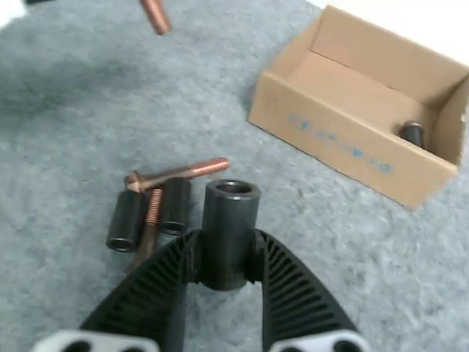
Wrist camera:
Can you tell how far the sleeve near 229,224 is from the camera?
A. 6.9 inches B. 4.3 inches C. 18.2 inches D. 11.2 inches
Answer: B
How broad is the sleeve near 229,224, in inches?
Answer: 0.7 inches
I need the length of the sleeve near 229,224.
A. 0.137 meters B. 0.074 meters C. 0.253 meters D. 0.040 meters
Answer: D
